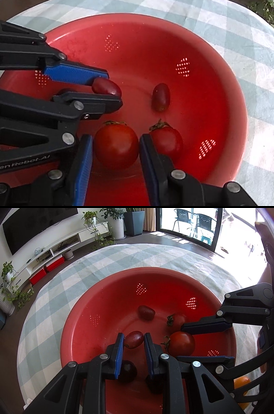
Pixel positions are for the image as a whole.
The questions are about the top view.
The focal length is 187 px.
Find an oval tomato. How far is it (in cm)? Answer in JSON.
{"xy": [159, 97], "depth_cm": 17.2}
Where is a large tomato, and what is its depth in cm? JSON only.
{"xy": [116, 146], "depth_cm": 11.6}
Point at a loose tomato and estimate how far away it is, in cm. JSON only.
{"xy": [167, 139], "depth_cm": 13.4}
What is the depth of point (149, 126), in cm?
16.8
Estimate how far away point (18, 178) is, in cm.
9.8
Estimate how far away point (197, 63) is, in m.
0.154
